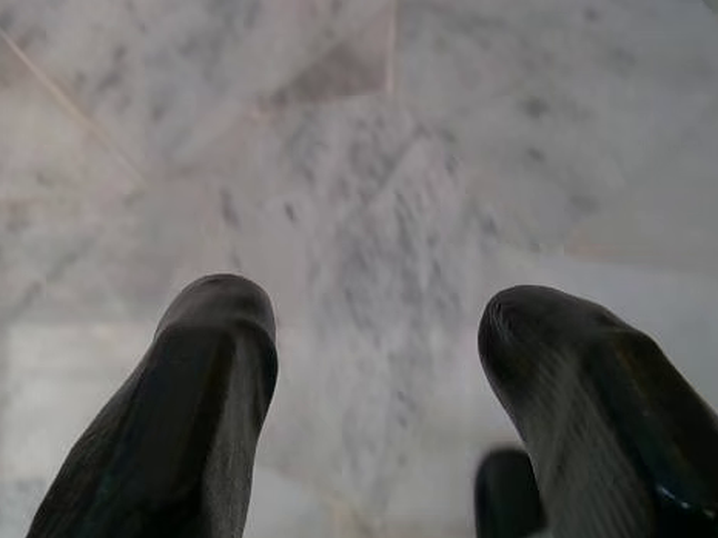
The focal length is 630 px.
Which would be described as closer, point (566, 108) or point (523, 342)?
point (523, 342)

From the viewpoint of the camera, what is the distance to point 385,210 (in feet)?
2.239

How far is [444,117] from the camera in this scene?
2.286 feet

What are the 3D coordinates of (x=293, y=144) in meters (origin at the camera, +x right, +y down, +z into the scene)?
(-0.073, -0.138, 0.703)

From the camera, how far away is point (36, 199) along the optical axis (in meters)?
0.719

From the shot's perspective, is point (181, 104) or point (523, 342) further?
point (181, 104)

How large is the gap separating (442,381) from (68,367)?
1.321 feet

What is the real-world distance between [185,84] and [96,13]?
156 mm

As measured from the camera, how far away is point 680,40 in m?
0.708

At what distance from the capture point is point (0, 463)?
0.666 m

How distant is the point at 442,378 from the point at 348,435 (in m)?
0.112

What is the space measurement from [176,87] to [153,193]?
0.424 ft

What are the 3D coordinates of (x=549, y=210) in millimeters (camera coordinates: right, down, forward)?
(201, -61, 671)

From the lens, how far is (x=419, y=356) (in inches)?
25.74

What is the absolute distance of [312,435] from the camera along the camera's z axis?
2.127 ft

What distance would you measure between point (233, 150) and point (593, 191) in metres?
0.395

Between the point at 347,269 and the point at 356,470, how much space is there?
0.208 m

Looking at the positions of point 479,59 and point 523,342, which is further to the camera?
point 479,59

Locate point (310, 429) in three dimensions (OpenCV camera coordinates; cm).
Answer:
(-5.0, 16.6, 64.9)

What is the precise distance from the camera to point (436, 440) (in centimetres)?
63.9

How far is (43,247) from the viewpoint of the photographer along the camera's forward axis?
706 millimetres
